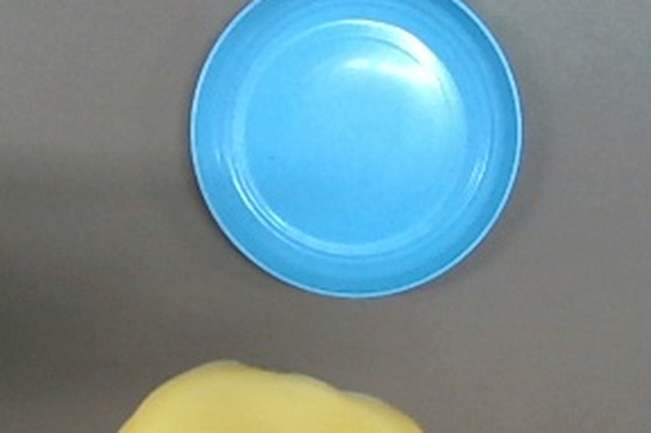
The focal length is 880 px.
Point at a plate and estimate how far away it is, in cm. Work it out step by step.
Location: (354, 114)
Edge pixels: (191, 130), (520, 130)
Span in the image = 520 − 191 = 329 px
Actual span ≈ 19.8 cm
Depth = focal length × actual span / span in the image = 880 × 19.8 / 329 = 53.0 cm
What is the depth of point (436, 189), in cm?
54.3
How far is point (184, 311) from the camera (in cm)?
57.4
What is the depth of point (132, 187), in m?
0.558
